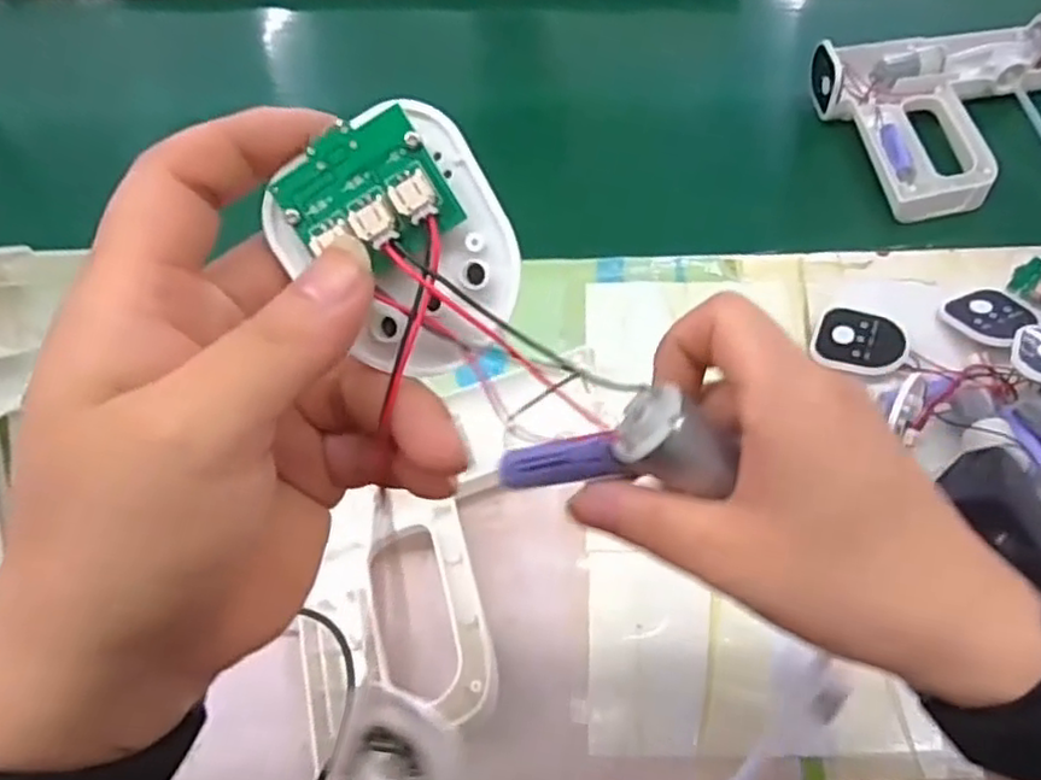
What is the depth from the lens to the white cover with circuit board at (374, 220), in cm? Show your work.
Opposite edges: (331, 130), (463, 360)
True span across the line of sight: about 5.9 cm
Apparent span = sqrt((463 - 331)^2 + (360 - 130)^2) = 265 px
Focal length: about 770 px
Distance = focal length * true span / apparent span = 770 * 5.9 / 265 = 17.1 cm
